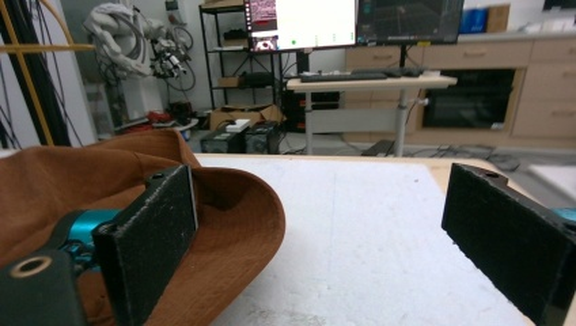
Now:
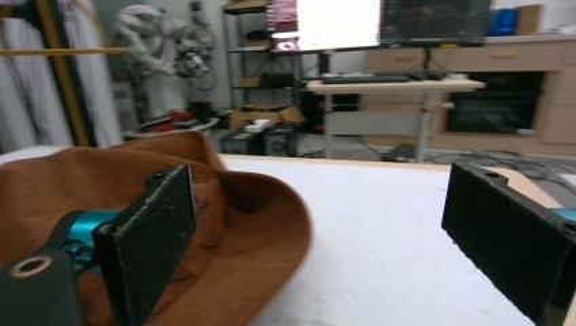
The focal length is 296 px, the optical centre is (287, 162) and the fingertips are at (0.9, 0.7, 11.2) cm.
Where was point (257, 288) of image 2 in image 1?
[229, 282]
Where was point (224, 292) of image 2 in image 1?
[196, 287]
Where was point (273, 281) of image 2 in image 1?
[245, 274]
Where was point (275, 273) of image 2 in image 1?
[247, 266]
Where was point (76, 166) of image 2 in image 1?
[36, 164]
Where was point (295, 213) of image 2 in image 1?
[270, 208]
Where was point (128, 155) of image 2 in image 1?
[96, 153]
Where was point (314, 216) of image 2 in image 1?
[289, 210]
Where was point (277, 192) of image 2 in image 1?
[252, 187]
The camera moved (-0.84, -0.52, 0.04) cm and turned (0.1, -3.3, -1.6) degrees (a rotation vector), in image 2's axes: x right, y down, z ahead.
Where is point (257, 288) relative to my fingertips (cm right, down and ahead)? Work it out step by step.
In image 1: (229, 282)
Lens distortion: small
Without the rotation = (229, 282) rotated by (-0.1, 3.3, 1.6) degrees = (243, 280)
Parallax in x = 243 - 257 = -14 px
Pixels from centre = 243 - 287 = -44 px
Depth = (focal length * move right - pixels from centre * move ahead) / parallax = (296 * (-0.84) - (-44) * 0.04) / (-14) = (-248.64 - (-1.76)) / (-14) = -246.88 / (-14) = 17.6 cm
Right of the camera = (x - centre x) * depth / focal length = (257 - 287) * 17.6 / 296 = -1.8 cm
Down from the camera = (y - centre y) * depth / focal length = (288 - 162) * 17.6 / 296 = 7.5 cm
From the fingertips = (right, down, depth) - fingertips = (-1.8, 7.5, 17.6) - (0.9, 0.7, 11.2) = (-2.7, 6.8, 6.4) cm
Between the fingers? no
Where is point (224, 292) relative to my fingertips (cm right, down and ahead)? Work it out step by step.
In image 1: (196, 287)
Lens distortion: small, but the shift is too small to rely on once the turn is undone
Depth by eye ≈ 18.5 cm
Right of the camera = (x - centre x) * depth / focal length = (224 - 287) * 18.5 / 296 = -3.9 cm
Down from the camera = (y - centre y) * depth / focal length = (292 - 162) * 18.5 / 296 = 8.1 cm
From the fingertips = (right, down, depth) - fingertips = (-3.9, 8.1, 18.5) - (0.9, 0.7, 11.2) = (-4.8, 7.4, 7.3) cm
Between the fingers? no
